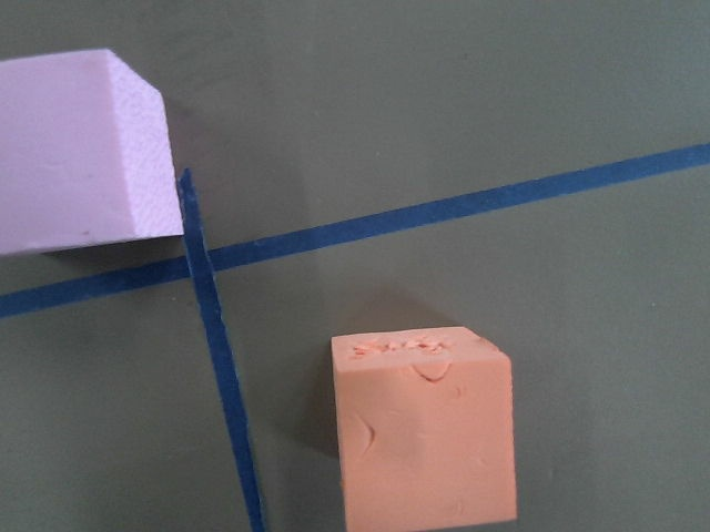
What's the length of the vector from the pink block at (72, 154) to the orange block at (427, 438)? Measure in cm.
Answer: Approximately 14.9 centimeters
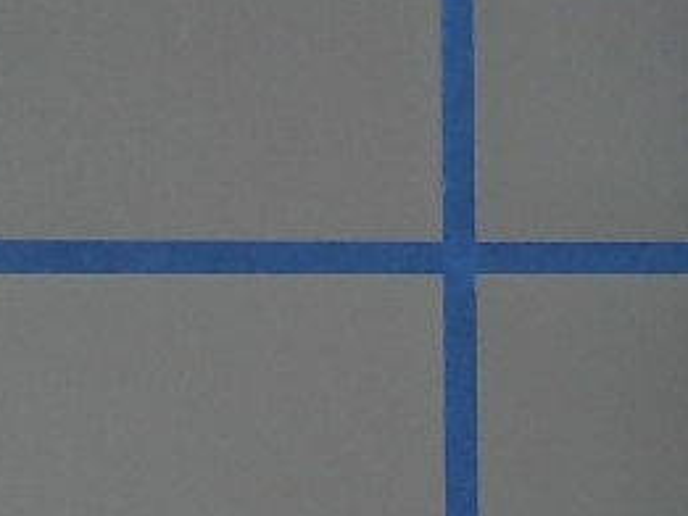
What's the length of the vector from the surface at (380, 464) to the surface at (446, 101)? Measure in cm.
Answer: Approximately 11.1 centimeters
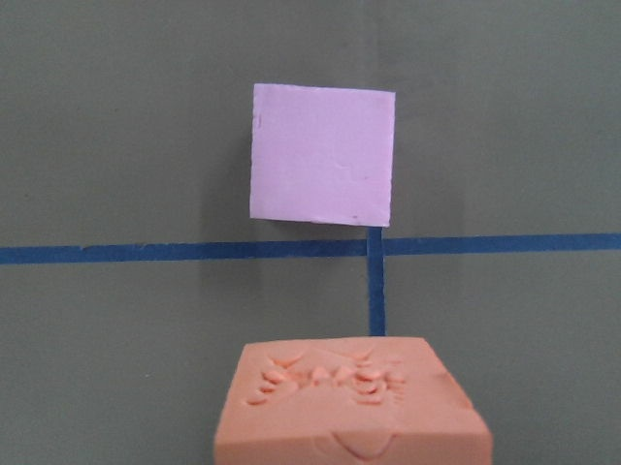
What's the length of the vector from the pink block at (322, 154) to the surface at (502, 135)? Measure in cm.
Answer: Approximately 12.4 centimeters
